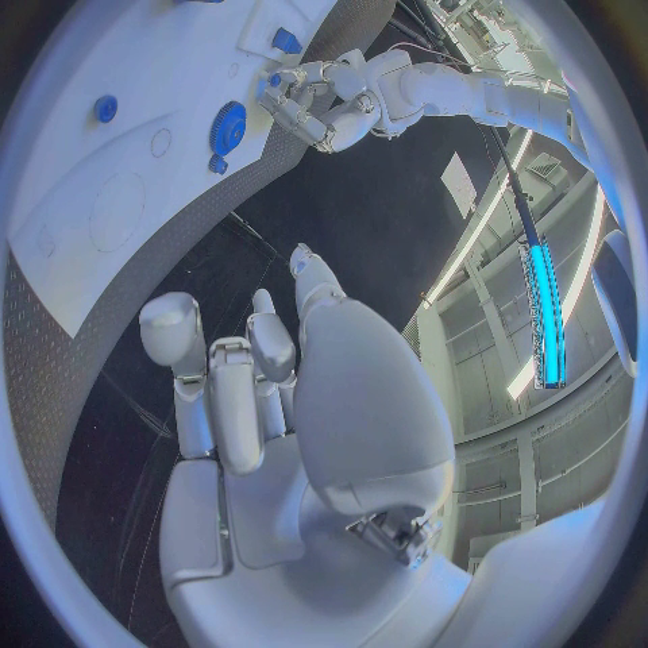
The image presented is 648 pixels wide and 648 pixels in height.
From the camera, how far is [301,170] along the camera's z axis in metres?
0.859

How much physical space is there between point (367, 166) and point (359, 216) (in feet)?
0.786

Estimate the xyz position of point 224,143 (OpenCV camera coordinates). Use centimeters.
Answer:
(-11.9, -18.4, 17.1)

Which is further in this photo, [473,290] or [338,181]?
[473,290]

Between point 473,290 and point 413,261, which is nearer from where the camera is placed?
point 413,261

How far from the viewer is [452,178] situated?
842 millimetres

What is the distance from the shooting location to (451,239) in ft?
3.320

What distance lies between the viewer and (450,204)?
0.913 meters

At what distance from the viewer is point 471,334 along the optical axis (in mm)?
2321

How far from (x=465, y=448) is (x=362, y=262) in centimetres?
182.0

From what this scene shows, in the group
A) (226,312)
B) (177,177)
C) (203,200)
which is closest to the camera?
(177,177)

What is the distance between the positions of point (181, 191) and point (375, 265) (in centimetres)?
108.8

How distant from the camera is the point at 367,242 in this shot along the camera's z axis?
3.412 feet

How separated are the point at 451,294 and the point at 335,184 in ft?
9.832

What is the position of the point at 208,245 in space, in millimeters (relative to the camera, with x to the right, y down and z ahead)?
(-520, -299, 746)

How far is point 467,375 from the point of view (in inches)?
87.49

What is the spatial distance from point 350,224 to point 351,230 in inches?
1.07

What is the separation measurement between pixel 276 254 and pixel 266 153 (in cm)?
68.2

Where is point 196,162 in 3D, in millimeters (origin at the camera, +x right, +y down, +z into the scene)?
(-151, -160, 163)

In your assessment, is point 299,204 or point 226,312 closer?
point 226,312

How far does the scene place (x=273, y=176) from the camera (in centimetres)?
48.0

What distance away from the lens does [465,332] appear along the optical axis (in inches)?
95.80

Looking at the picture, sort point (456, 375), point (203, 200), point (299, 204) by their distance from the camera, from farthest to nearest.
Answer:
point (456, 375), point (299, 204), point (203, 200)
